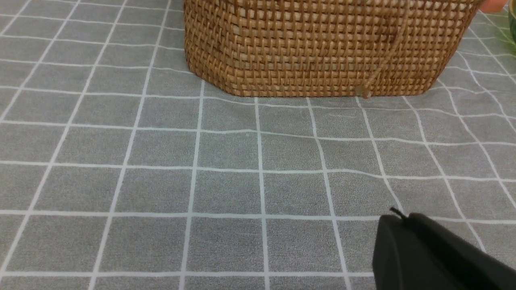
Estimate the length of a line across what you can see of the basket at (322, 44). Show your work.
Actual span ≈ 24.8 cm
Edge pixels: (184, 49), (456, 49)
Span in pixels = 456 − 184 = 272 px
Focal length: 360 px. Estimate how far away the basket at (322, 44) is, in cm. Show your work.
Depth = focal length × actual span / span in pixels = 360 × 24.8 / 272 = 32.8 cm
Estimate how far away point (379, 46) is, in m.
0.311
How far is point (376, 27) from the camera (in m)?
0.298
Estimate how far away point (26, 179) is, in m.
0.241
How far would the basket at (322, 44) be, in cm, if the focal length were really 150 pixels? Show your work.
Depth = focal length × actual span / span in pixels = 150 × 24.8 / 272 = 13.7 cm
